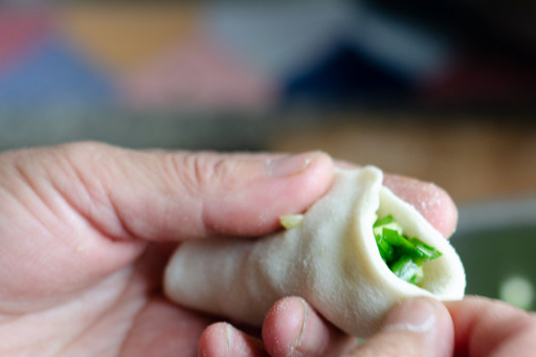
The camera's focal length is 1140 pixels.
Prompt: Which is closest to the camera between the spot at (87,342) and the spot at (363,221)?
Response: The spot at (363,221).

Prompt: how far is it the dumpling wrapper near (315,263) to the spot at (363,221)
Response: About 19 millimeters.

Prompt: Any idea how far the spot at (218,210) is from the spot at (87,342)?
Response: About 68 millimeters.

Prompt: What's the range from the camera to the dumpling wrapper near (315,263)?
Response: About 297 millimeters.

Prompt: What's the camera depth reading for the spot at (46,355)?
Response: About 338 millimeters.

